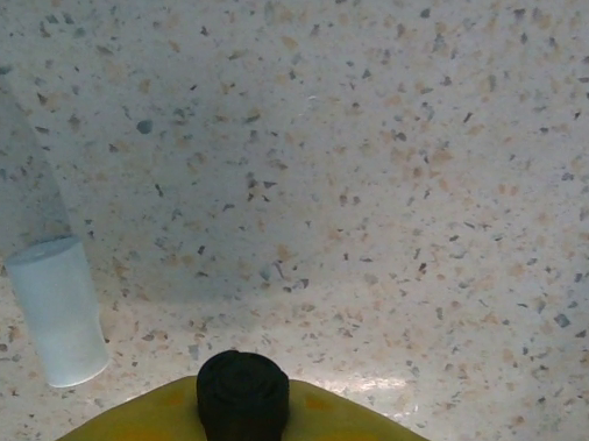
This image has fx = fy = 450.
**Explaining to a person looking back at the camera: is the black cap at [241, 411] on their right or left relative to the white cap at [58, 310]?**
left

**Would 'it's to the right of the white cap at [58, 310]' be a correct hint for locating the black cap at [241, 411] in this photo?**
yes

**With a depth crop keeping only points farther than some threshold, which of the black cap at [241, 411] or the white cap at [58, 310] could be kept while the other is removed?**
the white cap

